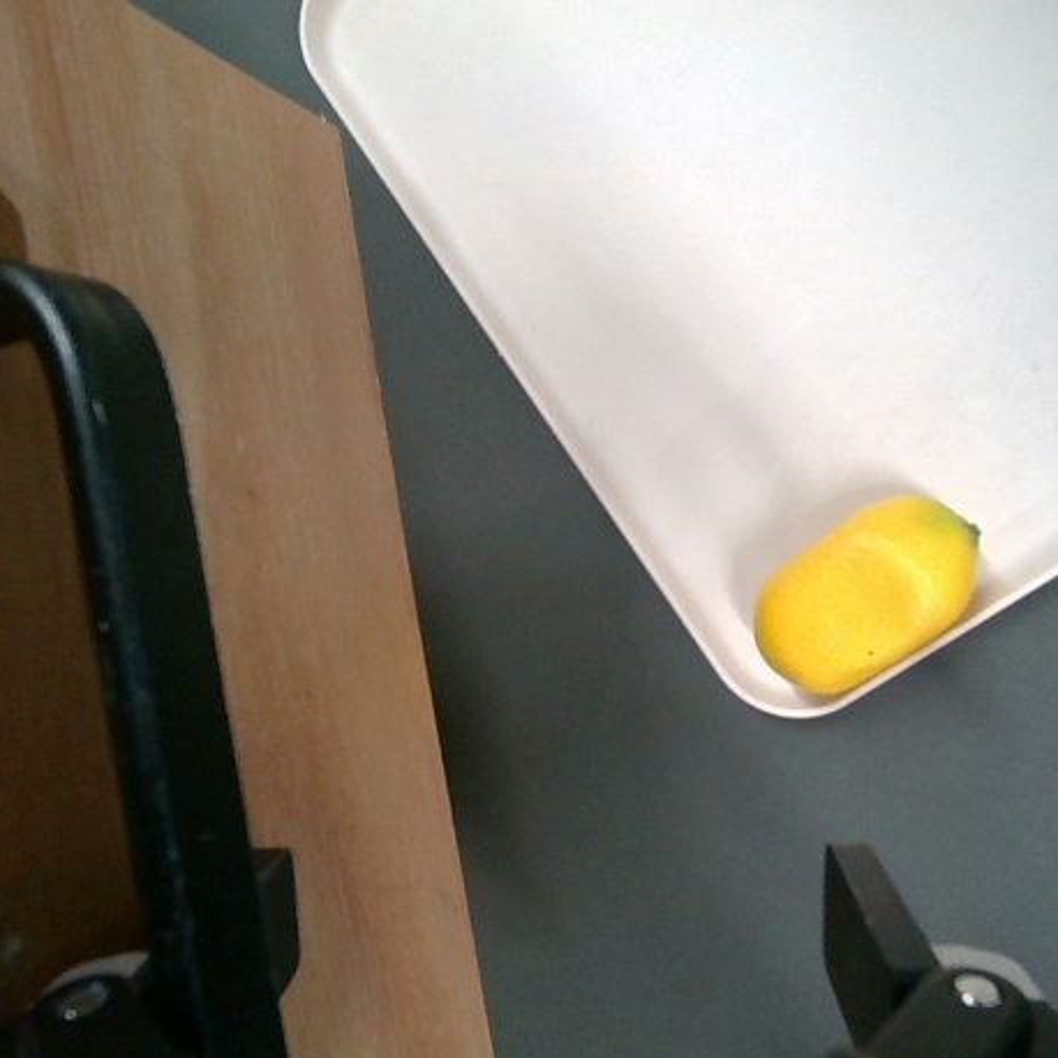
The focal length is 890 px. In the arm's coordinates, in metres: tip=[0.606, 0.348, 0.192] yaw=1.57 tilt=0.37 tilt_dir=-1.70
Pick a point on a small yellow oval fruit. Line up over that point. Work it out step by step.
Small yellow oval fruit: at (883, 583)
Going straight down, the gripper lands at: (762, 664)
Error right in the picture ≈ 0.042 m
Error up in the picture ≈ 0.031 m
Picture right, in the arm's axes = (cos(yaw), sin(yaw)) = (cos(1.57), sin(1.57)) = (0.001, 1.000)
Picture up, in the arm's axes = (-sin(yaw), cos(yaw)) = (-1.000, 0.001)
Move = error right × picture right + error up × picture up = 0.042 × (0.001, 1.000) + 0.031 × (-1.000, 0.001) = (-0.031, 0.042) m
New position = tip + move = (0.606, 0.348) + (-0.031, 0.042) = (0.575, 0.390) m
Length of the move = √((-0.031)² + 0.042²) = 0.052 m
Lined up before the move (within 0.02 m)? 0.052 ≥ 0.02, so no
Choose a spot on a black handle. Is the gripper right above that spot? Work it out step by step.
Black handle: at (211, 992)
Going straight down, the gripper lands at: (762, 664)
Error right in the picture ≈ -0.019 m
Error up in the picture ≈ 0.004 m
Picture right, in the arm's axes = (cos(yaw), sin(yaw)) = (cos(1.57), sin(1.57)) = (0.001, 1.000)
Picture up, in the arm's axes = (-sin(yaw), cos(yaw)) = (-1.000, 0.001)
Move = error right × picture right + error up × picture up = -0.019 × (0.001, 1.000) + 0.004 × (-1.000, 0.001) = (-0.004, -0.019) m
New position = tip + move = (0.606, 0.348) + (-0.004, -0.019) = (0.602, 0.329) m
Length of the move = √((-0.004)² + (-0.019)²) = 0.019 m
Lined up (within 0.02 m)? 0.019 < 0.02, so yes
